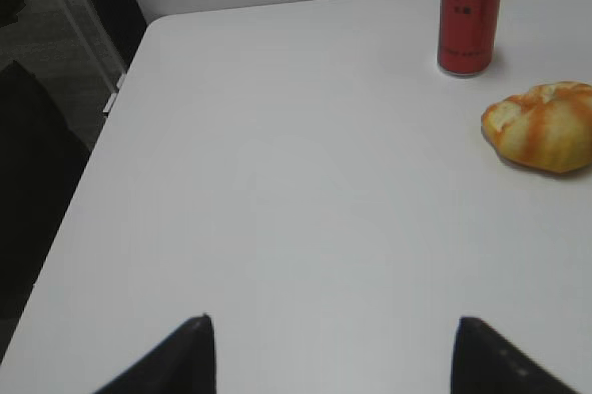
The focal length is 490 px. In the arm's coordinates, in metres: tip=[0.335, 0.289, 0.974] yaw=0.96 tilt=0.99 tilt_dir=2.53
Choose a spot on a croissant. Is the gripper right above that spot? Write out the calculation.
Croissant: pixel (551, 128)
Where the gripper would land: below the picture
Gap right in the picture ≈ 0.178 m
Gap up in the picture ≈ 0.253 m
Picture right, in the arm's axes = (cos(yaw), sin(yaw)) = (cos(0.96), sin(0.96)) = (0.574, 0.819)
Picture up, in the arm's axes = (-sin(yaw), cos(yaw)) = (-0.819, 0.574)
Move = gap right * picture right + gap up * picture up = 0.178 * (0.574, 0.819) + 0.253 * (-0.819, 0.574) = (-0.105, 0.291) m
Goal = tip + move = (0.335, 0.289) + (-0.105, 0.291) = (0.230, 0.580) m
Length of the move = sqrt((-0.105)^2 + 0.291^2) = 0.309 m
Lined up (within 0.02 m)? 0.309 >= 0.02, so no
